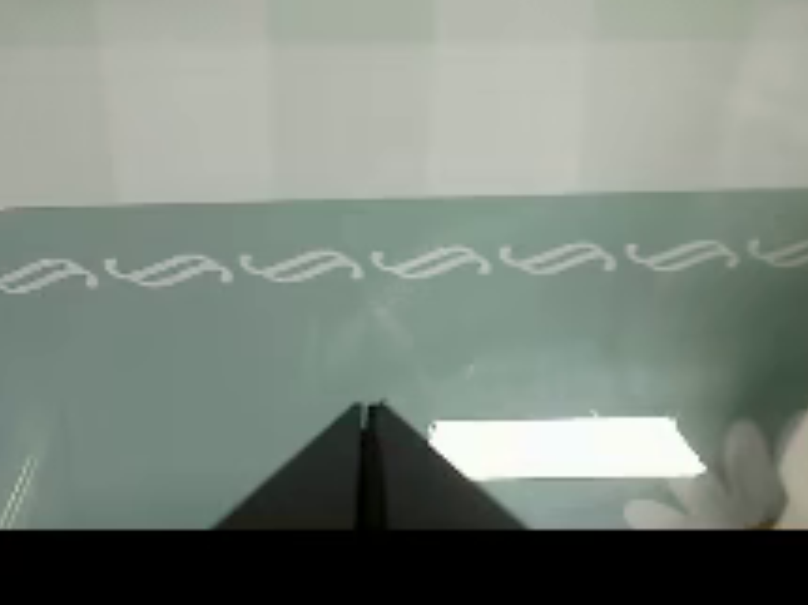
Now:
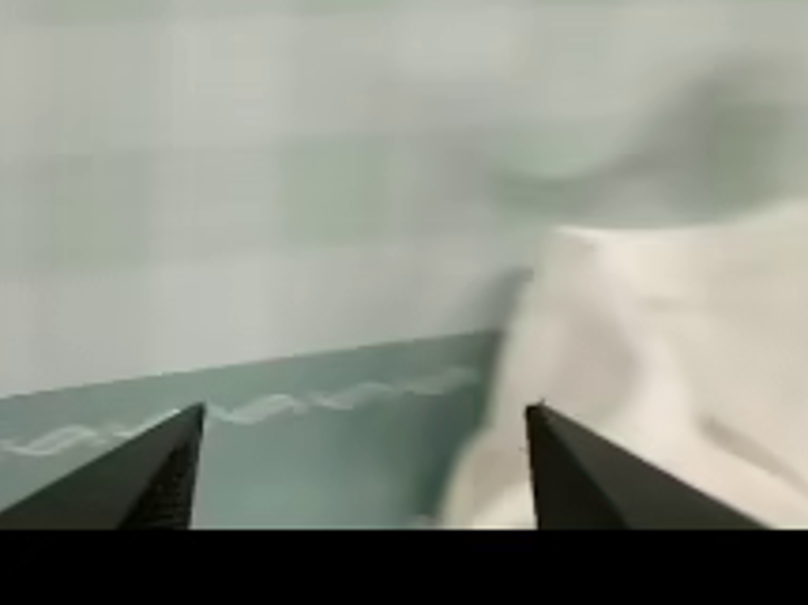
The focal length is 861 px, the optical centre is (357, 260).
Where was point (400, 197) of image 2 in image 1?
[750, 1]
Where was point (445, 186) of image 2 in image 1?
out of view
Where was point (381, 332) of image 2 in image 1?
[676, 188]
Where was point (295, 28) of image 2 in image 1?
out of view
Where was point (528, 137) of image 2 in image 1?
out of view
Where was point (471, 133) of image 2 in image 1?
out of view
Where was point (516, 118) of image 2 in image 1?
out of view
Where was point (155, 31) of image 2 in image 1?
out of view
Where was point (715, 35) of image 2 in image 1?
out of view
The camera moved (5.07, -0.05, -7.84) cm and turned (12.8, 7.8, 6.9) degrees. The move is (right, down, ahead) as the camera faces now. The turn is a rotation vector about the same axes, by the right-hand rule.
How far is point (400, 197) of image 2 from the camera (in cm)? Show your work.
In image 1: (750, 1)
Lens distortion: small
With the camera's turn undone = (750, 1) rotated by (-12.8, -7.8, -6.9) degrees = (583, 174)
Parallax in x = 583 − 400 = 183 px
Pixels from centre = 583 − 357 = 226 px
Depth = (focal length × move right − pixels from centre × move ahead) ÷ parallax = (861 × 5.07 − 226 × (-7.84)) ÷ 183 = (4365.27 − (-1771.84)) ÷ 183 = 6137.11 ÷ 183 = 33.5 cm
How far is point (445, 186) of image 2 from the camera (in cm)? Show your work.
In image 1: out of view, so can't triangulate
Depth by eye ≈ 33.9 cm
